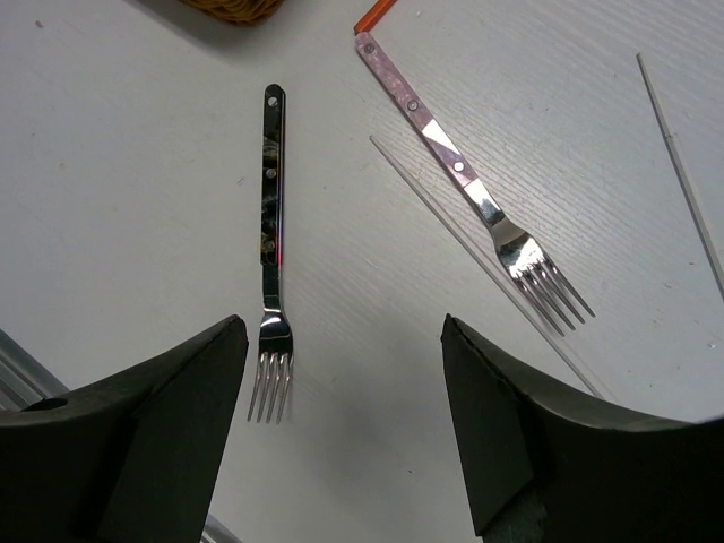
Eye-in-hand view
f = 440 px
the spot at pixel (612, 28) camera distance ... 249 mm
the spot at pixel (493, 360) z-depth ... 104 mm
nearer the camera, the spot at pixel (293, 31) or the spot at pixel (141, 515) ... The spot at pixel (141, 515)
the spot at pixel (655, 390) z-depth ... 250 mm
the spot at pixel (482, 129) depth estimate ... 264 mm
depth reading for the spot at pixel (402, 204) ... 275 mm
